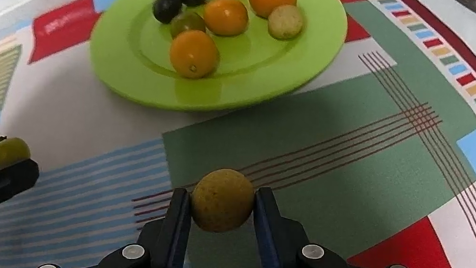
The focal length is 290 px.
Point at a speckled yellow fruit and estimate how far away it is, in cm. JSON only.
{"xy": [222, 205], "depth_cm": 10.9}
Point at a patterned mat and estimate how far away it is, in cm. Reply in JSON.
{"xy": [313, 160], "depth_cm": 16.3}
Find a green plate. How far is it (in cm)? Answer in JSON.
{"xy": [131, 75], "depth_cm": 20.5}
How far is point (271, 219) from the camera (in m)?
0.09
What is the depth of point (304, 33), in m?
0.22
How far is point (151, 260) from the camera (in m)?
0.07
